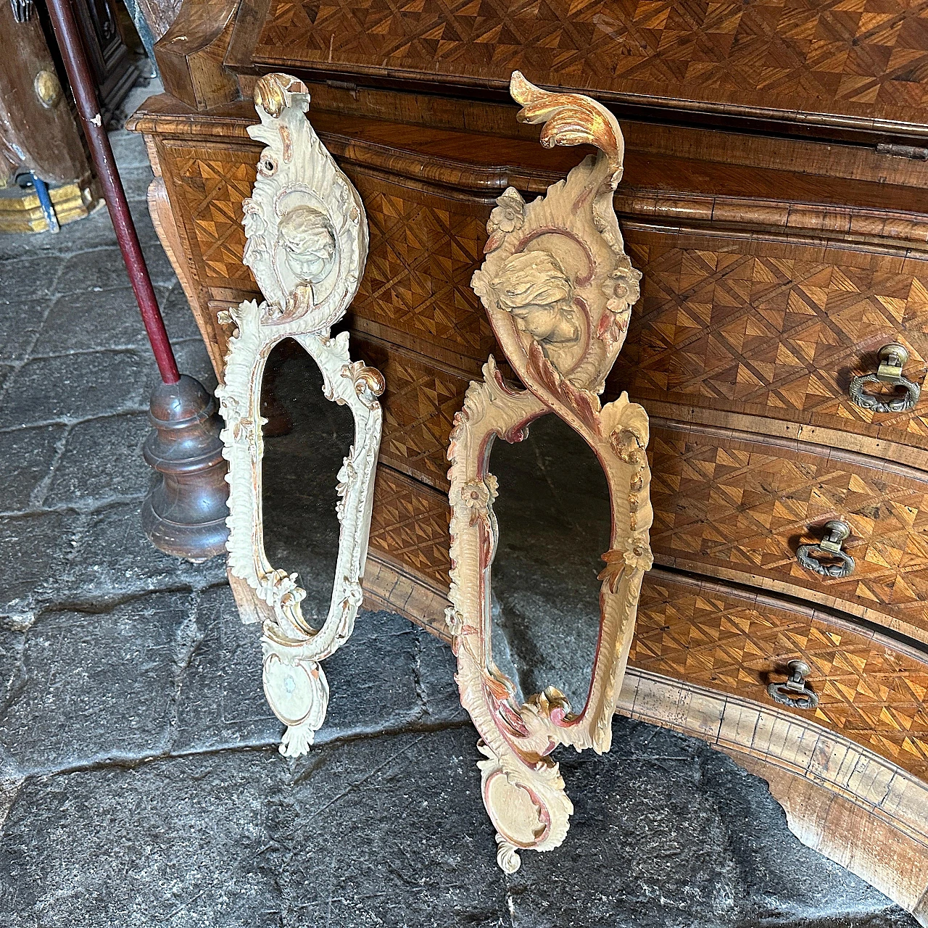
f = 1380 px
The camera is separated from the mirror glass seen at (549, 559) by 5.4 feet.
The distance between the lens and the carved finial seen at (568, 119) is 4.2 feet.
Seen from the camera, the brass drawer pull seen at (887, 376) lies at a depth of 4.3 feet.
